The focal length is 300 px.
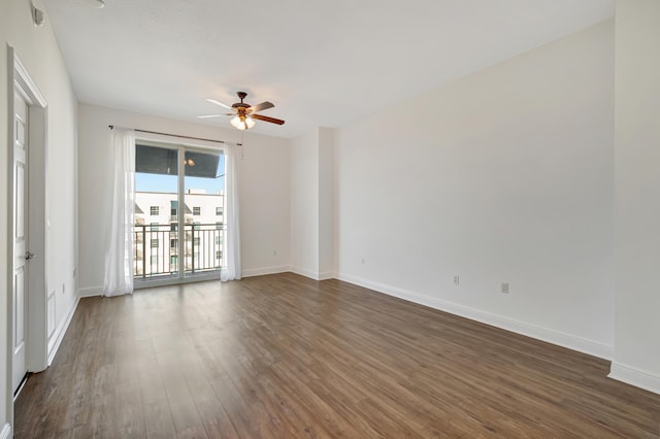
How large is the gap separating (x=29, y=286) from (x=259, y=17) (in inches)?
112

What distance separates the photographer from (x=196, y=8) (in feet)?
8.00

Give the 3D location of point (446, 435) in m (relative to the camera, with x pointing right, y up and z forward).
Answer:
(0.66, -1.23, 1.72)

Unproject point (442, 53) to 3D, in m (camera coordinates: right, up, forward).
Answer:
(1.15, 1.70, 3.10)

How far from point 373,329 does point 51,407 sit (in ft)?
8.81

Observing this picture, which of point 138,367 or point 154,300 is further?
point 154,300

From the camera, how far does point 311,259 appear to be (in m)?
6.00

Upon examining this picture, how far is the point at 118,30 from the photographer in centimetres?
273

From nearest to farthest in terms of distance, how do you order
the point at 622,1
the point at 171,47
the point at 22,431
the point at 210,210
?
the point at 22,431
the point at 622,1
the point at 171,47
the point at 210,210

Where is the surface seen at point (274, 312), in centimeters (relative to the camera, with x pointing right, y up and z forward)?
(-71, -120, 389)

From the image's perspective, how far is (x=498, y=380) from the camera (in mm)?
2299

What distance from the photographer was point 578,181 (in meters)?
2.80

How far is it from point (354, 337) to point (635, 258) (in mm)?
2396

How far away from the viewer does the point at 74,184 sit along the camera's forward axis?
419 cm

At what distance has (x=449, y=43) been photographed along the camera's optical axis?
2.92m

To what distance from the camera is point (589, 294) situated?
2.74 m

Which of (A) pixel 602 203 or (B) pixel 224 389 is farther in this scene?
(A) pixel 602 203

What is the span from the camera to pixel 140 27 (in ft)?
8.80

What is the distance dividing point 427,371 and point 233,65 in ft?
11.7

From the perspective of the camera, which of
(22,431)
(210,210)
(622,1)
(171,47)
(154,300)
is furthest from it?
(210,210)

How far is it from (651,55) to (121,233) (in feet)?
20.6

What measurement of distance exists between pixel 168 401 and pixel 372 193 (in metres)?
3.90

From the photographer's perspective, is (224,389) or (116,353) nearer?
(224,389)
